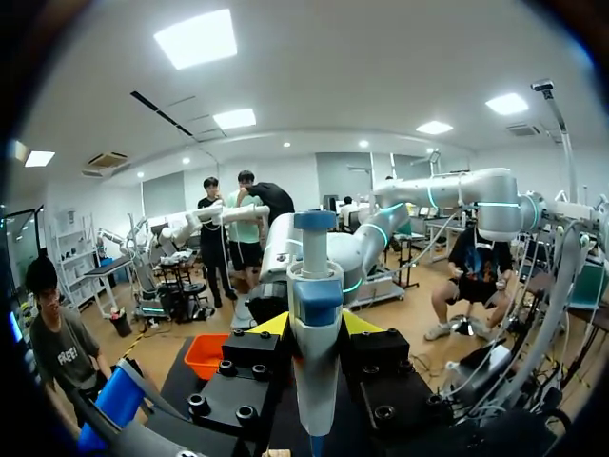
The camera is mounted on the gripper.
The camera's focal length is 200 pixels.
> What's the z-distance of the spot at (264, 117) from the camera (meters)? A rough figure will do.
The spot at (264, 117) sits 2.7 m from the camera.
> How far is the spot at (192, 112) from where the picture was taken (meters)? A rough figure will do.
The range from the camera to the spot at (192, 112) is 1.9 m.
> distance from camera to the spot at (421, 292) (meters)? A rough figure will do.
The depth of the spot at (421, 292) is 2.3 m.
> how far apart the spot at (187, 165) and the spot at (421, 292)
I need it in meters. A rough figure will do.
The Euclidean distance from the spot at (187, 165) to the spot at (421, 292) measures 5.5 m.
